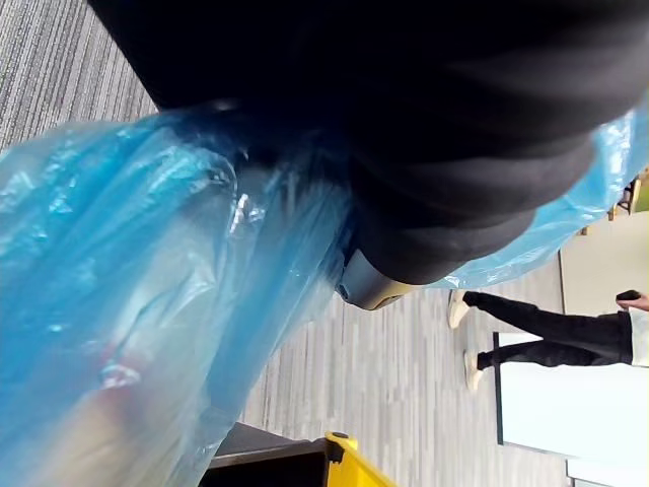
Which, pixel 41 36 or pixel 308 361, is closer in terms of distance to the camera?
pixel 41 36

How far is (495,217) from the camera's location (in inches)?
2.68

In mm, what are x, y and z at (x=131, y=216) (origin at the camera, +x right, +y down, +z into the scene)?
(-51, -9, 78)

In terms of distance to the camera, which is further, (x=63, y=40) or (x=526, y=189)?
(x=63, y=40)

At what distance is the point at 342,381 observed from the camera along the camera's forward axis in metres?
1.026

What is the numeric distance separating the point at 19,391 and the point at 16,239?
0.125 feet

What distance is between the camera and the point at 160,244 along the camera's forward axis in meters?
0.084

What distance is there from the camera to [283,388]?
0.864 m

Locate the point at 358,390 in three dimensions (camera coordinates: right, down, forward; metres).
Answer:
(0.091, 0.483, 1.077)

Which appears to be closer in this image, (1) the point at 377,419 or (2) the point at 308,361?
(2) the point at 308,361

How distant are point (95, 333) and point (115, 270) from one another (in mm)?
18

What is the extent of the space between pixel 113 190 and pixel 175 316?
0.036m

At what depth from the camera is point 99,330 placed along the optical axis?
0.271 feet

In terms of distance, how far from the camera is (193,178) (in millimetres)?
81

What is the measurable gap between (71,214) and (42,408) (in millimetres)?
50

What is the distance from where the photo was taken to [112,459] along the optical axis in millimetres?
85

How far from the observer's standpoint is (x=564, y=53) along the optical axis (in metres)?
0.042

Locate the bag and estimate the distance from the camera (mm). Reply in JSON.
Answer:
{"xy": [132, 304], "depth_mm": 84}
